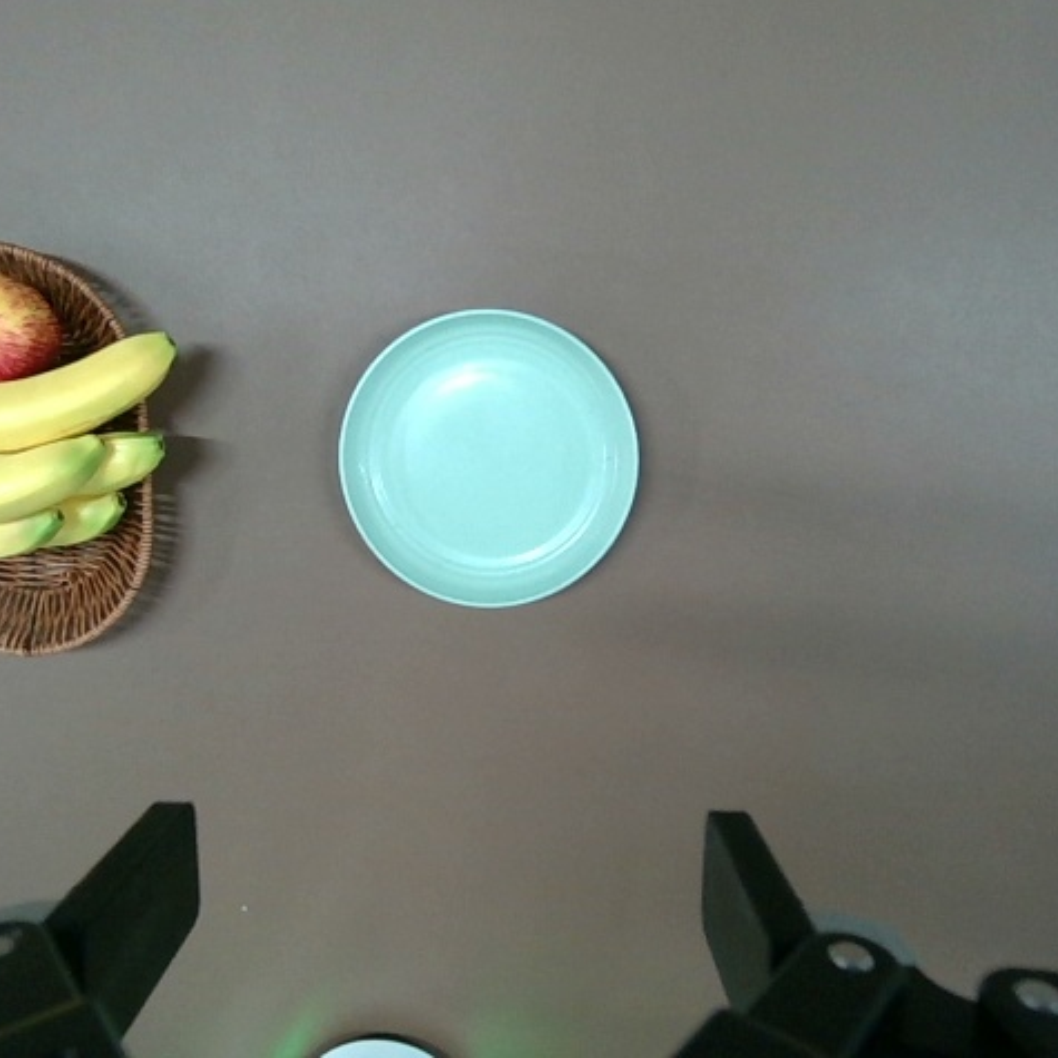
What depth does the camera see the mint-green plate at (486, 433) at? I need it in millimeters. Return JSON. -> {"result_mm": 589}
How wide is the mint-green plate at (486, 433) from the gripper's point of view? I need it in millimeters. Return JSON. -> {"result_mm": 198}
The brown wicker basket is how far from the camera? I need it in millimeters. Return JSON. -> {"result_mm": 619}
